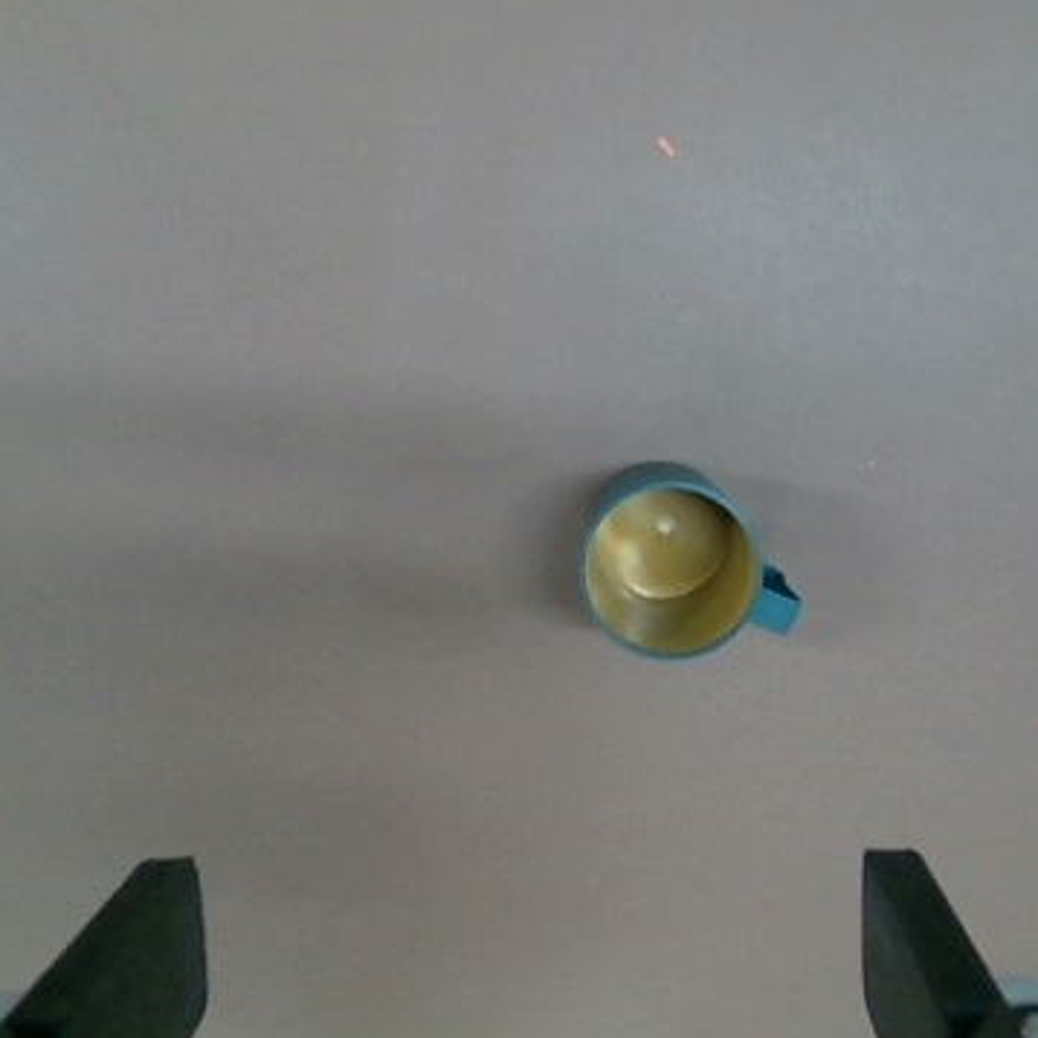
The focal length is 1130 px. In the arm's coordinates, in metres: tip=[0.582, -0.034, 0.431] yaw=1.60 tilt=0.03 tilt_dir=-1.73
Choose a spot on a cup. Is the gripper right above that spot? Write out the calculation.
Cup: at (674, 569)
Spot straight below the gripper: (605, 493)
Gap right in the image ~ 0.036 m
Gap up in the image ~ -0.041 m
Image right, in the arm's axes = (cos(yaw), sin(yaw)) = (cos(1.60), sin(1.60)) = (-0.029, 1.000)
Image up, in the arm's axes = (-sin(yaw), cos(yaw)) = (-1.000, -0.029)
Move = gap right * image right + gap up * image up = 0.036 * (-0.029, 1.000) + (-0.041) * (-1.000, -0.029) = (0.040, 0.037) m
Goal = tip + move = (0.582, -0.034) + (0.040, 0.037) = (0.622, 0.003) m
Length of the move = sqrt(0.040**2 + 0.037**2) = 0.054 m
Lined up (within 0.02 m)? 0.054 >= 0.02, so no
